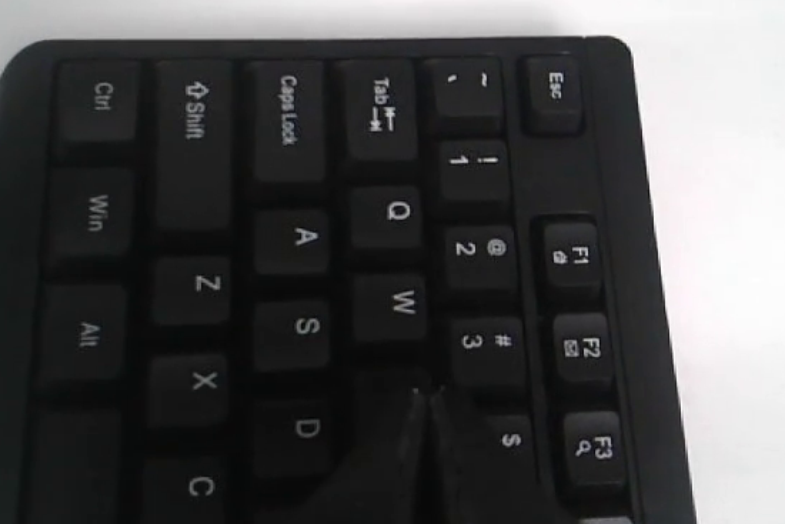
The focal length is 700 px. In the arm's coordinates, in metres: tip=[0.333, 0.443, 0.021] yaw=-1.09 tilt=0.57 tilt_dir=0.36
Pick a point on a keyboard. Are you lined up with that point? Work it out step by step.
Keyboard: pixel (303, 236)
Spot straight below the gripper: (419, 473)
Error right in the image ≈ -0.024 m
Error up in the image ≈ 0.045 m
Image right, in the arm's axes = (cos(yaw), sin(yaw)) = (cos(-1.09), sin(-1.09)) = (0.462, -0.887)
Image up, in the arm's axes = (-sin(yaw), cos(yaw)) = (0.887, 0.462)
Move = error right * image right + error up * image up = -0.024 * (0.462, -0.887) + 0.045 * (0.887, 0.462) = (0.029, 0.042) m
Goal = tip + move = (0.333, 0.443) + (0.029, 0.042) = (0.362, 0.485) m
Length of the move = sqrt(0.029^2 + 0.042^2) = 0.051 m
Lined up (within 0.02 m)? 0.051 >= 0.02, so no
